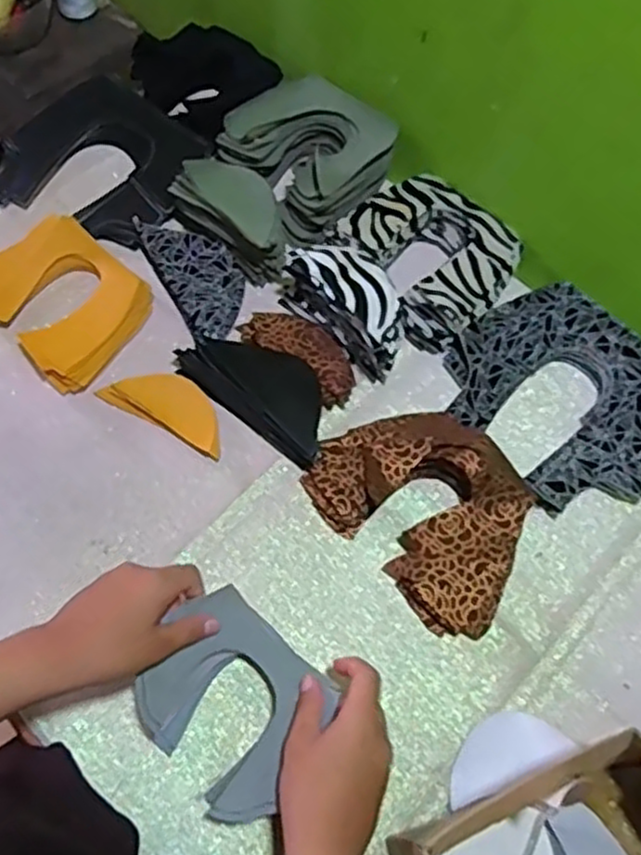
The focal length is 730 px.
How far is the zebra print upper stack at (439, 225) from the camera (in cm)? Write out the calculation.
Opposite edges: (378, 190), (484, 314)
True span ≈ 15.8 cm
Span in the image = sqrt((484 - 378)^2 + (314 - 190)^2) = 163 px
Distance = focal length * true span / span in the image = 730 * 15.8 / 163 = 70.8 cm
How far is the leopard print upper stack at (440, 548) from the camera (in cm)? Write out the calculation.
Opposite edges: (321, 443), (492, 621)
True span ≈ 20.3 cm
Span in the image = sqrt((492 - 321)^2 + (621 - 443)^2) = 247 px
Distance = focal length * true span / span in the image = 730 * 20.3 / 247 = 60.0 cm
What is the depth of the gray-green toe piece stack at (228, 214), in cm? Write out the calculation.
Opposite edges: (182, 164), (285, 257)
True span ≈ 13.2 cm
Span in the image = sqrt((285 - 182)^2 + (257 - 164)^2) = 139 px
Distance = focal length * true span / span in the image = 730 * 13.2 / 139 = 69.3 cm
